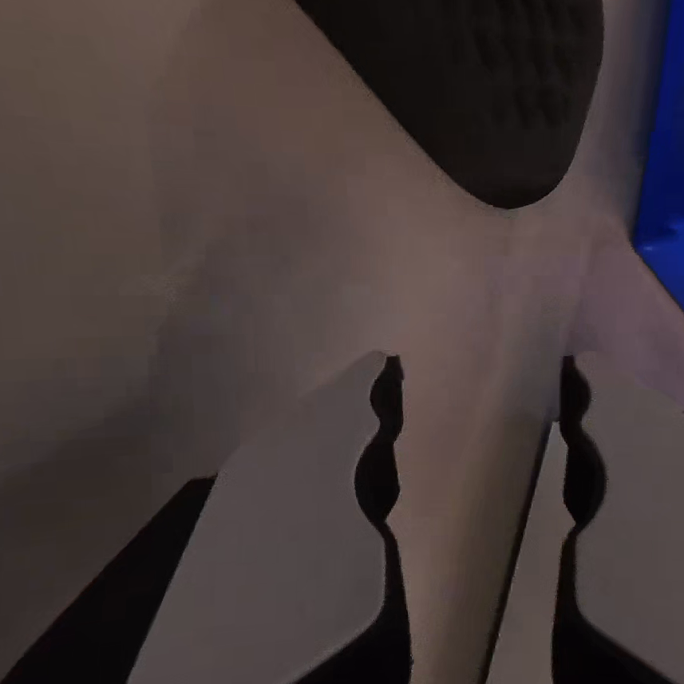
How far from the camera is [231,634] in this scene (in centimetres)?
7.3

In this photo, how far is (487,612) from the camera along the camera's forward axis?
0.197 metres

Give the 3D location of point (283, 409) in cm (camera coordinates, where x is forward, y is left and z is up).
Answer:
(15.9, 1.2, -1.7)

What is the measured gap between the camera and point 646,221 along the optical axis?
28.0 centimetres

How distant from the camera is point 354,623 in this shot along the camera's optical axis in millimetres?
71

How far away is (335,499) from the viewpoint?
0.091 metres

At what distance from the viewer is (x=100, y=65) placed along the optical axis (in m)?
0.143

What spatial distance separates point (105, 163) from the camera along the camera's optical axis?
141 millimetres

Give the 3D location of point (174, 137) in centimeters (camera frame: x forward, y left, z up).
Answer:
(15.1, 3.2, 4.1)

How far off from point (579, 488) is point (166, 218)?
0.330ft

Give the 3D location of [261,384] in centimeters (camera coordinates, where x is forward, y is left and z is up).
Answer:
(15.7, 1.6, -1.1)

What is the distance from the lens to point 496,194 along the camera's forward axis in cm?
21.2

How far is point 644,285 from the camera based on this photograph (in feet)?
0.956
